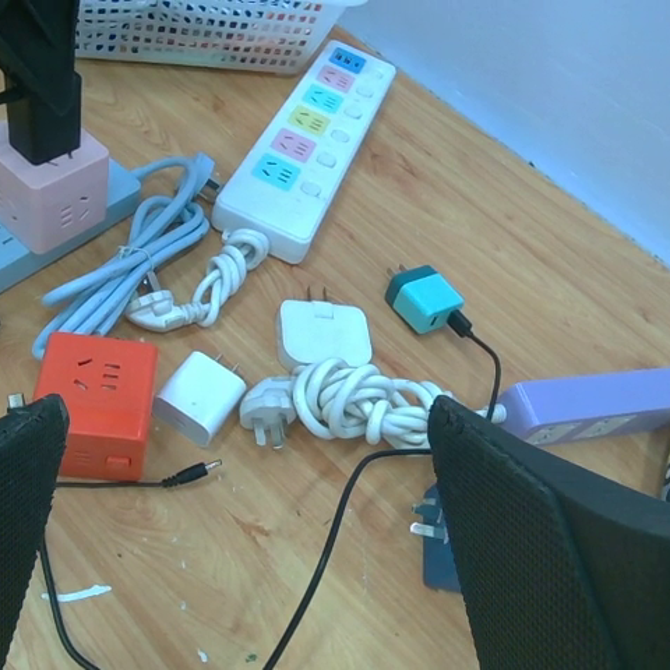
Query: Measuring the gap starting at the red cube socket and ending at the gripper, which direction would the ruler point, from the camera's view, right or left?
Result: right
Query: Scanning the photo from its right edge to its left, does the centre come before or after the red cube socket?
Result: before
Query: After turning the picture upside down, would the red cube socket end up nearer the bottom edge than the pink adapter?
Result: no
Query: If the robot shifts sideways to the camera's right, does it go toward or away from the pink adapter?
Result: away from
